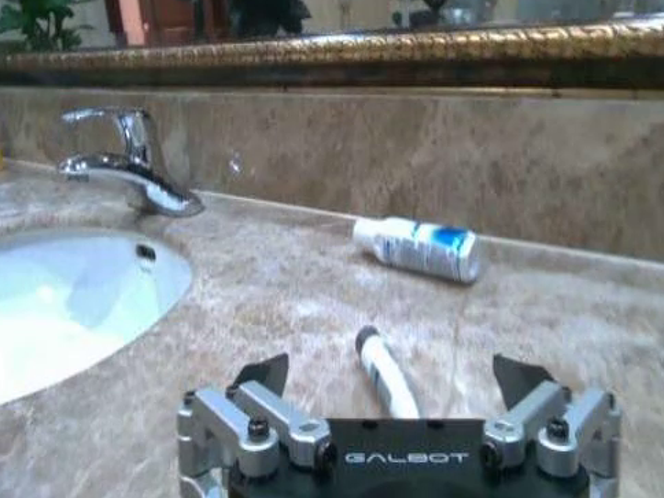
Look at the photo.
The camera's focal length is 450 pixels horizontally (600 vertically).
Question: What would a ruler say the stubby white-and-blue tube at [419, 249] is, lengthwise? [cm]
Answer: 14

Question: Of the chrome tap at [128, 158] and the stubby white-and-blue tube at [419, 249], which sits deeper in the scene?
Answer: chrome tap

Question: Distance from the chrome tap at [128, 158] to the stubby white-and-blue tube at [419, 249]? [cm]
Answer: 45

